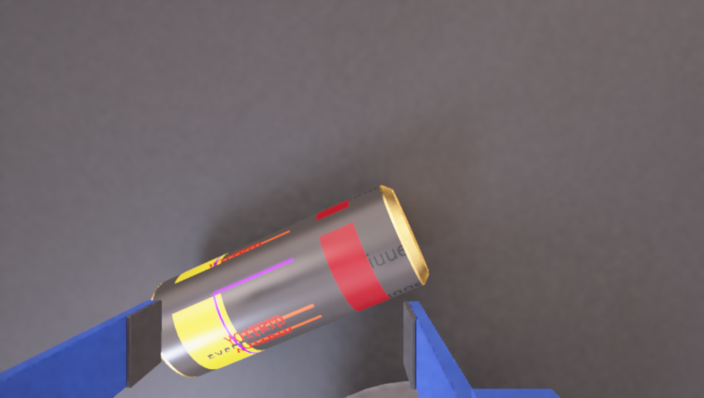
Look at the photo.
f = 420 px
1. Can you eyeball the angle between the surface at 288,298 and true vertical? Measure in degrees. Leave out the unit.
88
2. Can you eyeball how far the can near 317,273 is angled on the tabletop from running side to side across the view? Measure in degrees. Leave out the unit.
24
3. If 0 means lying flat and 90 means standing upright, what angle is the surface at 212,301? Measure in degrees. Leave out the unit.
23
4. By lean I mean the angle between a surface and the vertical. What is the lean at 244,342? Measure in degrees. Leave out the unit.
59
